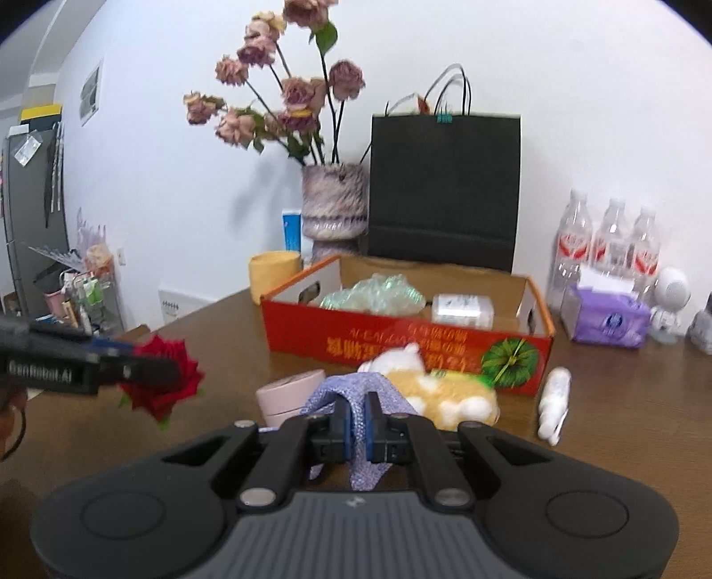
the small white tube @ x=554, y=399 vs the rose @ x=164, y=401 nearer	the rose
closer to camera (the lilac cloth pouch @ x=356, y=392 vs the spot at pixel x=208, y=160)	the lilac cloth pouch @ x=356, y=392
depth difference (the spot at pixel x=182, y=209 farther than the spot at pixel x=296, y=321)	60 centimeters
